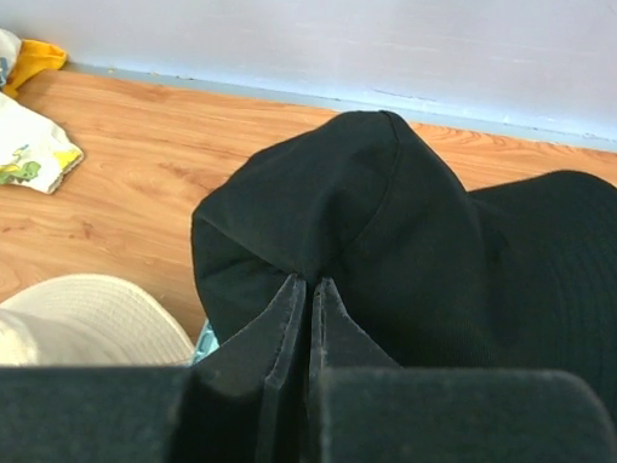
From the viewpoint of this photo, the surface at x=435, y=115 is 22.9 inches away.
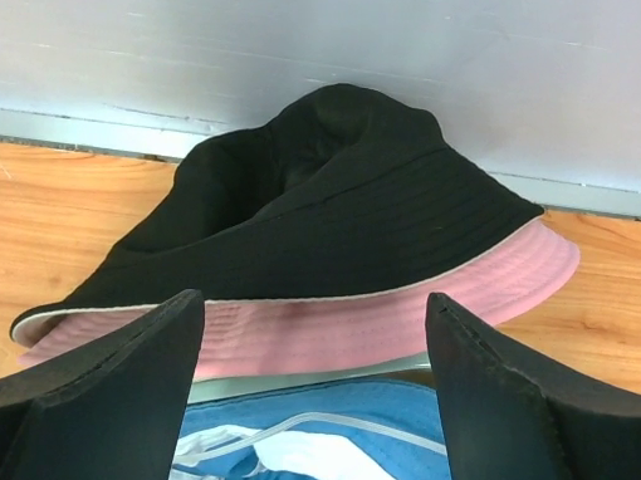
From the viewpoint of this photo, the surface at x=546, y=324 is 14.3 inches away.
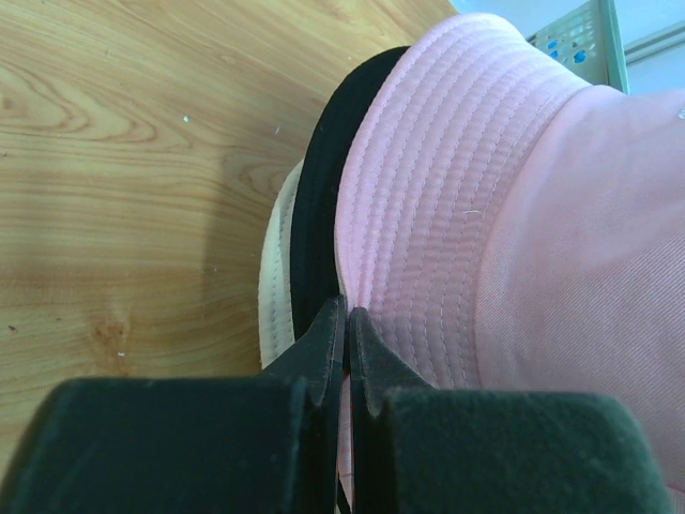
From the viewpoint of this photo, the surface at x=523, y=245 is 5.5 inches away.
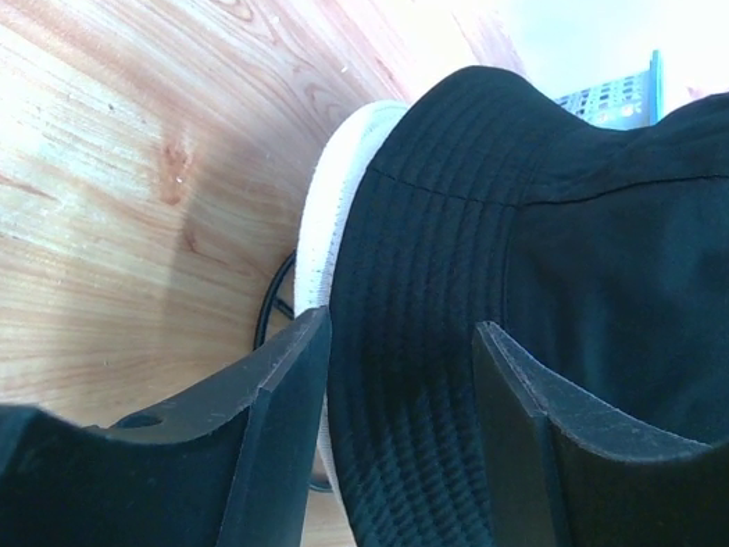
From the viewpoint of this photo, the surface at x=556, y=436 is 2.7 inches away.
